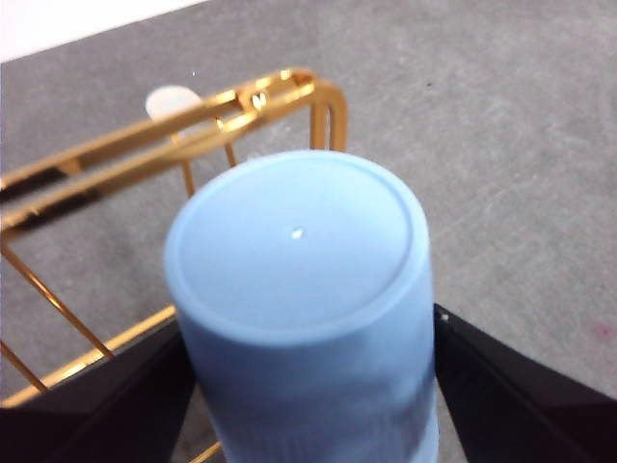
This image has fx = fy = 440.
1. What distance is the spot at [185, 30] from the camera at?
489 mm
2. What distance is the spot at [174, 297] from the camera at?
83 mm
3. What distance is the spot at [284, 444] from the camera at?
91 mm
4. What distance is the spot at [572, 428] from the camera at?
70 mm
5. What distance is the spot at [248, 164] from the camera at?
104 mm
